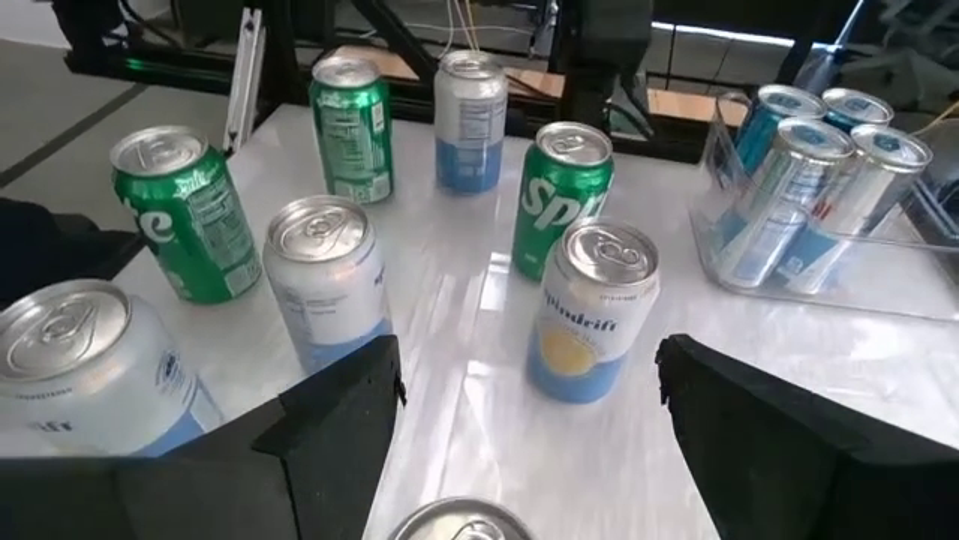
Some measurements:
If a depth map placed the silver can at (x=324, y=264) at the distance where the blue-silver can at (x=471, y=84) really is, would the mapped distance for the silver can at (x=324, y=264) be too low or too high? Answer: too high
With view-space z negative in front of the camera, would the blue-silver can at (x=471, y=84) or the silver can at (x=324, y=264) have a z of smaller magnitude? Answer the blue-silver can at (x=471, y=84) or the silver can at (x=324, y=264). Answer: the silver can
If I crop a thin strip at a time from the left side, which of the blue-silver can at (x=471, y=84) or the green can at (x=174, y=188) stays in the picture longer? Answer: the blue-silver can
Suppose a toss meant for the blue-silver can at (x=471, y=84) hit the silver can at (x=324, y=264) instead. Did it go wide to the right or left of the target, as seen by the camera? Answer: left
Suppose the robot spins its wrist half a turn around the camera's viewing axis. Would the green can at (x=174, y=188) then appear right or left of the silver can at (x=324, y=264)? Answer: right
